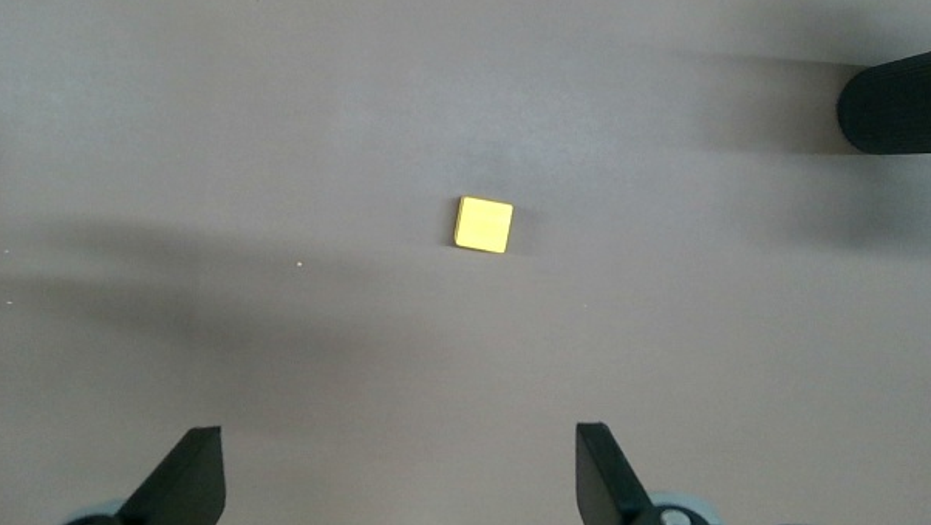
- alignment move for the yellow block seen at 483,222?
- Right: 2.3 inches and up: 0.2 inches.
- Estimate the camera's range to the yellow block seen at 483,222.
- 23.5 inches.
